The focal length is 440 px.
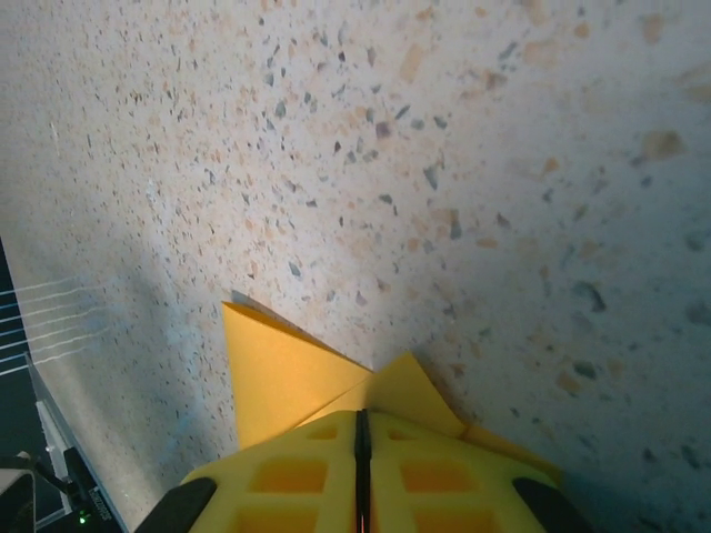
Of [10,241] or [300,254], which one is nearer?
[300,254]

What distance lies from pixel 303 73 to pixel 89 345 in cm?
27.3

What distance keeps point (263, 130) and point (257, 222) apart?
0.023 meters

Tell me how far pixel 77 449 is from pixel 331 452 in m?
0.490

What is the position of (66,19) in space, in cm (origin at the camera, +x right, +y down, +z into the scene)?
(-11.8, -10.2, 17.4)

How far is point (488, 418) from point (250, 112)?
82 millimetres

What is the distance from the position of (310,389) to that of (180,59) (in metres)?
0.094

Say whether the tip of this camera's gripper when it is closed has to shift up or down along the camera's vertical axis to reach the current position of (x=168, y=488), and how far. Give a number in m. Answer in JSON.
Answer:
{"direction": "down", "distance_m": 0.080}

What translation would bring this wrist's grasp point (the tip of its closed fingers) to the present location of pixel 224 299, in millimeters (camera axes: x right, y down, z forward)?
(-41, -26, 37)

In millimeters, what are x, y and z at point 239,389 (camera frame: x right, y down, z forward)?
(-36, 36, 132)

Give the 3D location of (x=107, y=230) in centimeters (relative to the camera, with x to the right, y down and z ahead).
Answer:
(-11.5, -1.9, 19.9)

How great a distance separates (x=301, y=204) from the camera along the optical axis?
9.4 cm

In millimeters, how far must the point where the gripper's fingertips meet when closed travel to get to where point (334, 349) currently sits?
19

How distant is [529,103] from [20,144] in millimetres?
356

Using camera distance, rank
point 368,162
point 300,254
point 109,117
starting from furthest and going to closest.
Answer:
point 109,117
point 300,254
point 368,162

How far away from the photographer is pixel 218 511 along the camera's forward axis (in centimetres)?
5.5

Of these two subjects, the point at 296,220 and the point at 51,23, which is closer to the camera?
the point at 296,220

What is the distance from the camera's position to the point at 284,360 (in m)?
0.110

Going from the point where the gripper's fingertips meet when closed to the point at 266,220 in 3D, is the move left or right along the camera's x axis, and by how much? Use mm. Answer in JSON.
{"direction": "left", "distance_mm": 23}

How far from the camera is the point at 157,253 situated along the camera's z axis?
6.32 inches

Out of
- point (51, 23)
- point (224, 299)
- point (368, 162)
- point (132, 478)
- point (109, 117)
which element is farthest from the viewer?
point (132, 478)

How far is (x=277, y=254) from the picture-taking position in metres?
0.105

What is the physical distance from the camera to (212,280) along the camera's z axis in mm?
133

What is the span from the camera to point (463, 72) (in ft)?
0.203

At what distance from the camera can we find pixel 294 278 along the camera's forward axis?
102 millimetres

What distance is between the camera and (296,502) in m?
0.057

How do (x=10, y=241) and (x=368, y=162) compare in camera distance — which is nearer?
(x=368, y=162)
